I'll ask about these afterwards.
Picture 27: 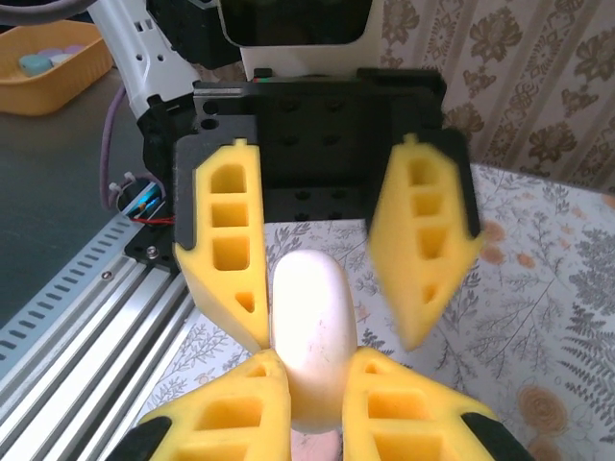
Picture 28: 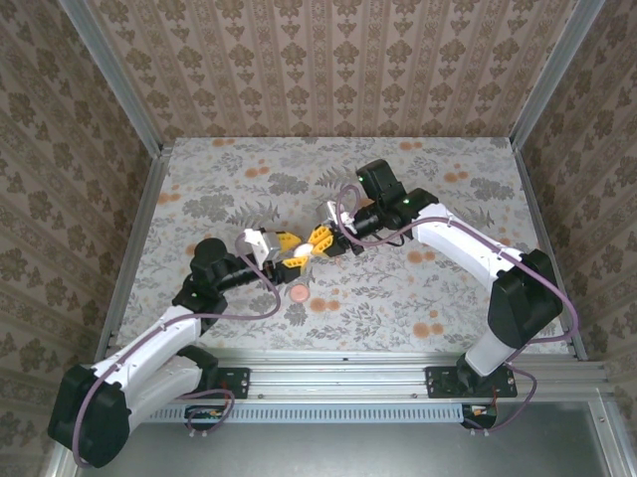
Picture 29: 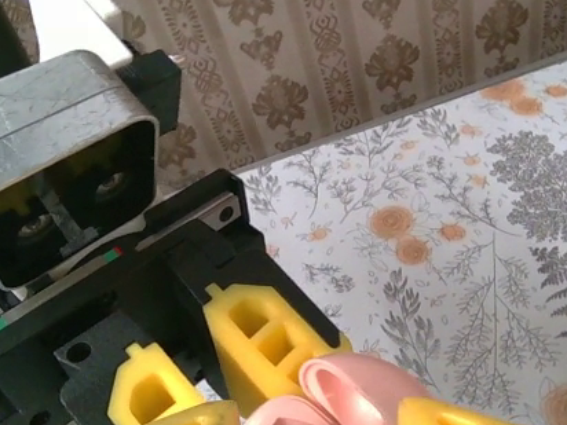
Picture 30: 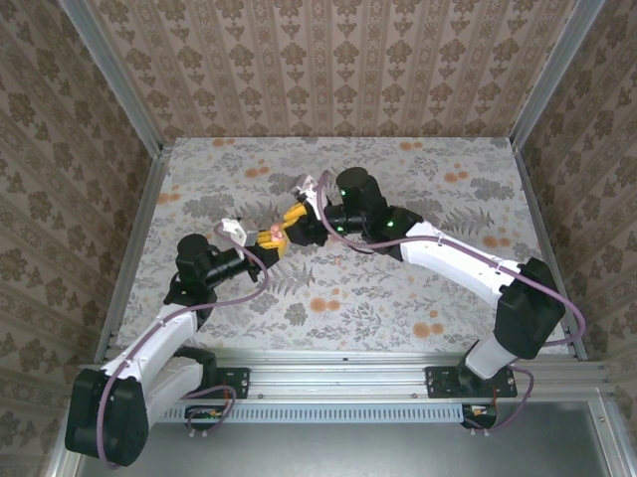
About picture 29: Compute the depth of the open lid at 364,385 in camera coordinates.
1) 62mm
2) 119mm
2
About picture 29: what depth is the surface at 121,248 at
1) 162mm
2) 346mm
1
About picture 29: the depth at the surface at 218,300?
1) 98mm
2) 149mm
2
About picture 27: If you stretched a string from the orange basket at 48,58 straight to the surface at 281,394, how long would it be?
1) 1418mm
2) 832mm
2
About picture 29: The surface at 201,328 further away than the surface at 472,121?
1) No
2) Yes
1
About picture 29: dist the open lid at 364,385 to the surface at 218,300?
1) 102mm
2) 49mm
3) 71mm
2
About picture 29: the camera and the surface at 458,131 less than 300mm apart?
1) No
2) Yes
1
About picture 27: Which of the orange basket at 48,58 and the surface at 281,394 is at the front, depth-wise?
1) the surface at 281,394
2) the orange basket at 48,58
1
